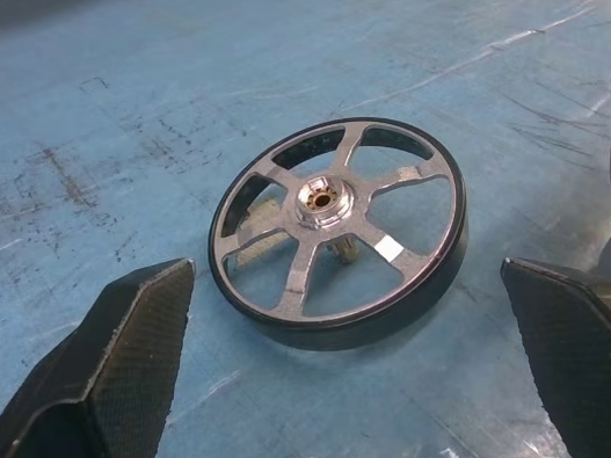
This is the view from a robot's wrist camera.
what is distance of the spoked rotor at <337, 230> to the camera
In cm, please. 13.6 cm
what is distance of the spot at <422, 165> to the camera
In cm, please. 14.3 cm
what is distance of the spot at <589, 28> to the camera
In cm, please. 28.9 cm
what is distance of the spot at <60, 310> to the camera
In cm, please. 15.6 cm
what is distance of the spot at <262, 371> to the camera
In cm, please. 13.5 cm
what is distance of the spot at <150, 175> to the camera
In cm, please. 20.5 cm
